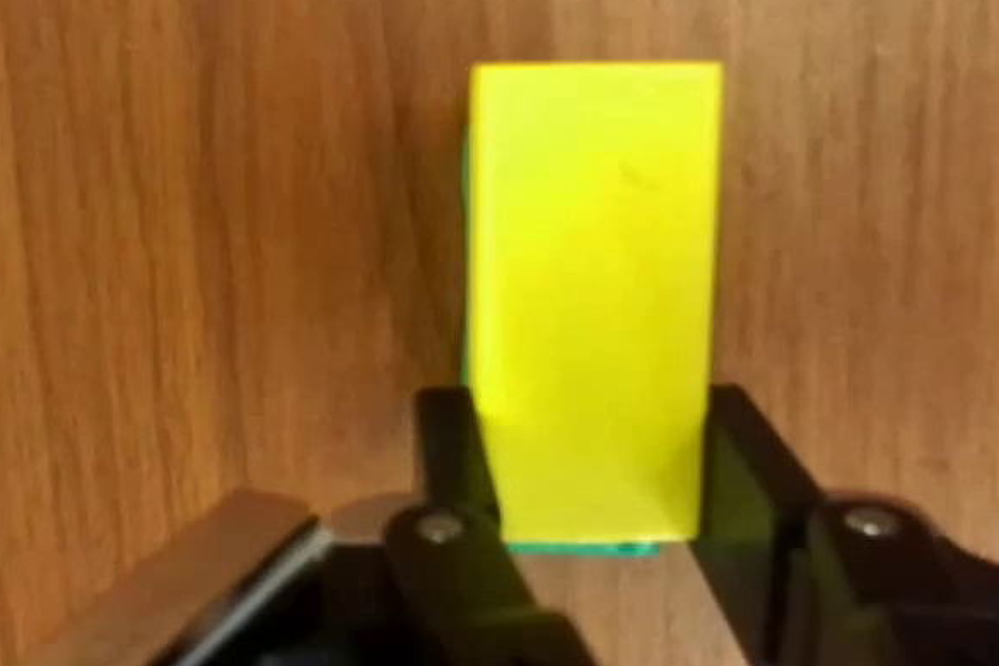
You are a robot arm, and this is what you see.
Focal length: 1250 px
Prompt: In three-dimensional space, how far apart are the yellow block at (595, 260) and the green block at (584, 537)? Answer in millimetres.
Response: 35mm

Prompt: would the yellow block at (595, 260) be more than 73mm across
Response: no

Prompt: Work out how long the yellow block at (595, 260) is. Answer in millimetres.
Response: 61mm

